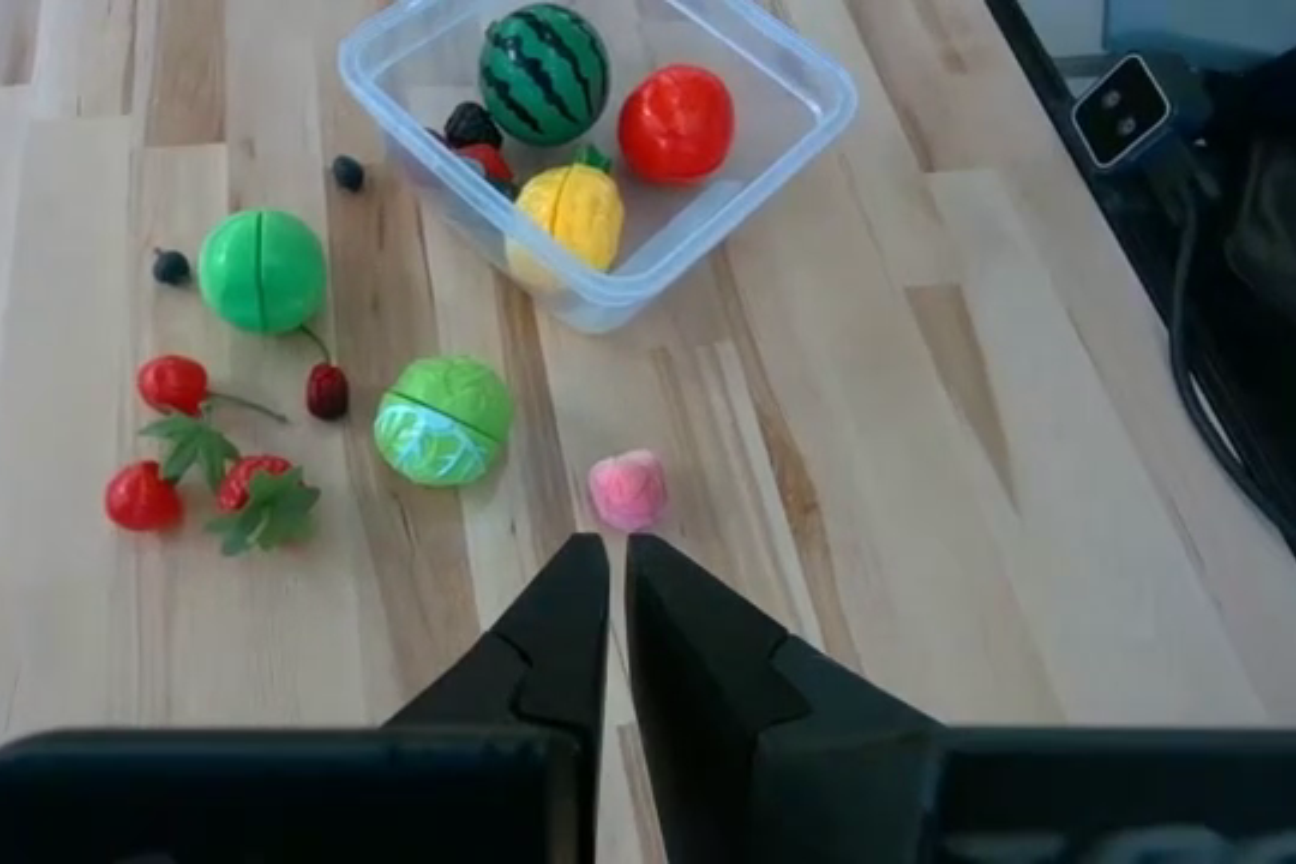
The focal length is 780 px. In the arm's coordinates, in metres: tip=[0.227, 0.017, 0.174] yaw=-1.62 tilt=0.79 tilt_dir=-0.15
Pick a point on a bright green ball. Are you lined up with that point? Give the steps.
Bright green ball: at (260, 270)
Where the gripper would land if it went straight down: (538, 717)
Gap right in the image ≈ -0.111 m
Gap up in the image ≈ 0.157 m
Image right, in the arm's axes = (cos(yaw), sin(yaw)) = (cos(-1.62), sin(-1.62)) = (-0.049, -0.999)
Image up, in the arm's axes = (-sin(yaw), cos(yaw)) = (0.999, -0.049)
Move = gap right * image right + gap up * image up = -0.111 * (-0.049, -0.999) + 0.157 * (0.999, -0.049) = (0.162, 0.103) m
Goal = tip + move = (0.227, 0.017) + (0.162, 0.103) = (0.389, 0.120) m
Length of the move = sqrt(0.162^2 + 0.103^2) = 0.192 m
Lined up (within 0.02 m)? 0.192 >= 0.02, so no
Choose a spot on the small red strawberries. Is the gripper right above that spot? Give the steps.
Small red strawberries: at (195, 469)
Where the gripper would land if it went straight down: (538, 717)
Gap right in the image ≈ -0.136 m
Gap up in the image ≈ 0.090 m
Image right, in the arm's axes = (cos(yaw), sin(yaw)) = (cos(-1.62), sin(-1.62)) = (-0.049, -0.999)
Image up, in the arm's axes = (-sin(yaw), cos(yaw)) = (0.999, -0.049)
Move = gap right * image right + gap up * image up = -0.136 * (-0.049, -0.999) + 0.090 * (0.999, -0.049) = (0.097, 0.131) m
Goal = tip + move = (0.227, 0.017) + (0.097, 0.131) = (0.324, 0.148) m
Length of the move = sqrt(0.097^2 + 0.131^2) = 0.163 m
Lined up (within 0.02 m)? 0.163 >= 0.02, so no
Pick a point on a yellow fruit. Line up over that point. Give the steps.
Yellow fruit: at (570, 219)
Where the gripper would land if it went straight down: (538, 717)
Gap right in the image ≈ 0.008 m
Gap up in the image ≈ 0.187 m
Image right, in the arm's axes = (cos(yaw), sin(yaw)) = (cos(-1.62), sin(-1.62)) = (-0.049, -0.999)
Image up, in the arm's axes = (-sin(yaw), cos(yaw)) = (0.999, -0.049)
Move = gap right * image right + gap up * image up = 0.008 * (-0.049, -0.999) + 0.187 * (0.999, -0.049) = (0.186, -0.017) m
Goal = tip + move = (0.227, 0.017) + (0.186, -0.017) = (0.413, 0.000) m
Length of the move = sqrt(0.186^2 + (-0.017)^2) = 0.187 m
Already lined up (within 0.02 m)? 0.187 >= 0.02, so no
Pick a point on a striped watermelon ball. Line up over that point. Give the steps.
Striped watermelon ball: at (546, 75)
Where the gripper would land if it went straight down: (538, 717)
Gap right in the image ≈ -0.003 m
Gap up in the image ≈ 0.259 m
Image right, in the arm's axes = (cos(yaw), sin(yaw)) = (cos(-1.62), sin(-1.62)) = (-0.049, -0.999)
Image up, in the arm's axes = (-sin(yaw), cos(yaw)) = (0.999, -0.049)
Move = gap right * image right + gap up * image up = -0.003 * (-0.049, -0.999) + 0.259 * (0.999, -0.049) = (0.259, -0.010) m
Goal = tip + move = (0.227, 0.017) + (0.259, -0.010) = (0.486, 0.007) m
Length of the move = sqrt(0.259^2 + (-0.010)^2) = 0.259 m
Already lined up (within 0.02 m)? 0.259 >= 0.02, so no
